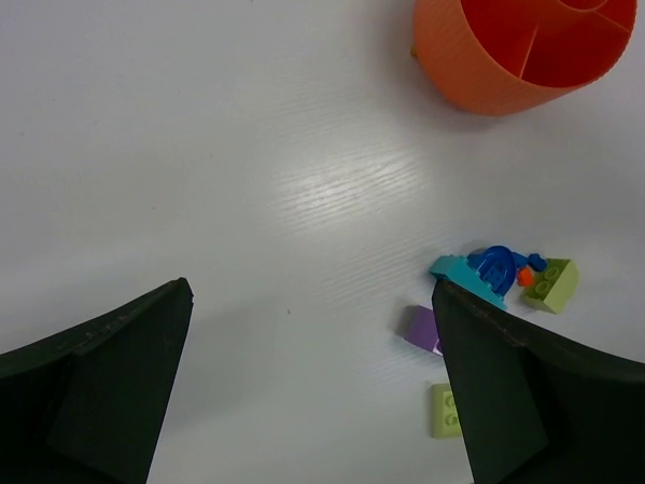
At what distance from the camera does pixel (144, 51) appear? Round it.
0.32 m
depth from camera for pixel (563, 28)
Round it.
0.29 m
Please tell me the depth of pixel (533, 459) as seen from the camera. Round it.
0.08 m
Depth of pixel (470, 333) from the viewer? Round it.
0.11 m
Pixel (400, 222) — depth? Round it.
0.37 m
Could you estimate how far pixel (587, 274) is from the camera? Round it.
0.41 m
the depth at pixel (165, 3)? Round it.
0.33 m
